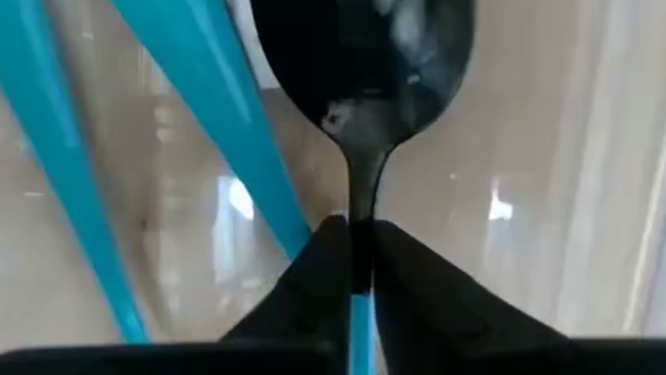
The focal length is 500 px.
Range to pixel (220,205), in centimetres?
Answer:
11.5 centimetres
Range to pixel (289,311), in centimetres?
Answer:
6.6 centimetres
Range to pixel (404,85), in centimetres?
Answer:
9.2 centimetres
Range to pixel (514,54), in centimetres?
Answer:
10.6 centimetres
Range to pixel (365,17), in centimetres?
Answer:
8.7 centimetres
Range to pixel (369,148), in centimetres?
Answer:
9.7 centimetres
